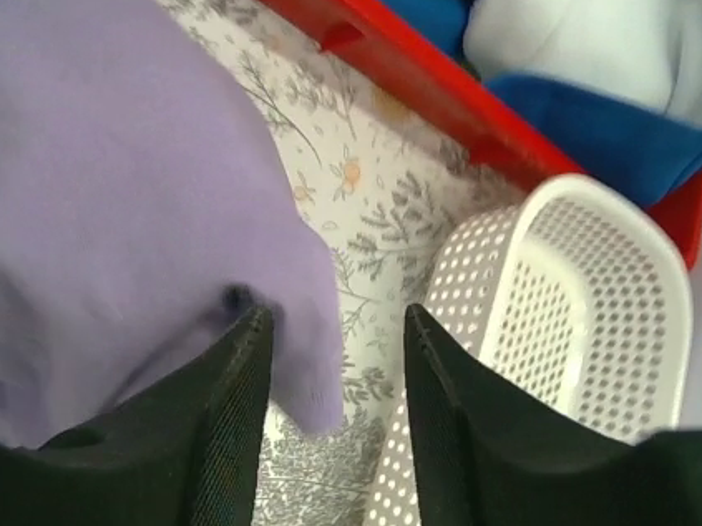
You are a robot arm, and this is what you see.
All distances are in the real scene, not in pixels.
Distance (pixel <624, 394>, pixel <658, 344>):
4.8 cm
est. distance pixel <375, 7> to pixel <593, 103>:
16.5 cm
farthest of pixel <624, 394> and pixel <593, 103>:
pixel <624, 394>
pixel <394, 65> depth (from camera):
38.2 cm
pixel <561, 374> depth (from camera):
55.6 cm
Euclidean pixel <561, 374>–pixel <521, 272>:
10.3 cm
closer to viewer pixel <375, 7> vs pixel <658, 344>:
pixel <375, 7>
